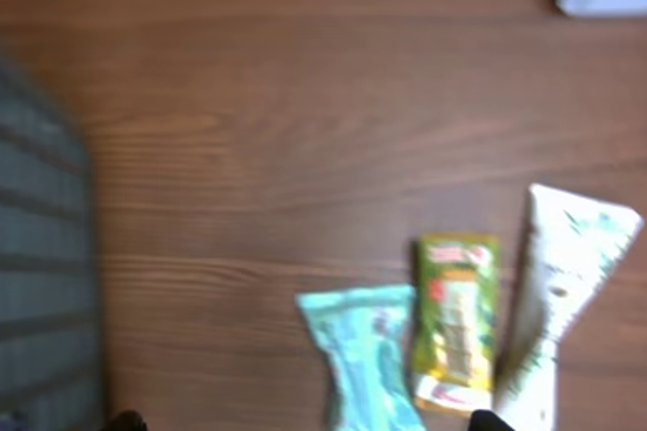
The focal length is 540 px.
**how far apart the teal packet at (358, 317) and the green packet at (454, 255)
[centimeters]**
8.7 cm.

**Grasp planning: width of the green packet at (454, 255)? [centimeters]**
5.3 cm.

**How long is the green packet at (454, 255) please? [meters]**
0.127 m.

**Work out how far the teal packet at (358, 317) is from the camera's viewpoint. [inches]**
16.5 in.

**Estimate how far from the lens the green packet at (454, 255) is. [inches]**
15.5 in.

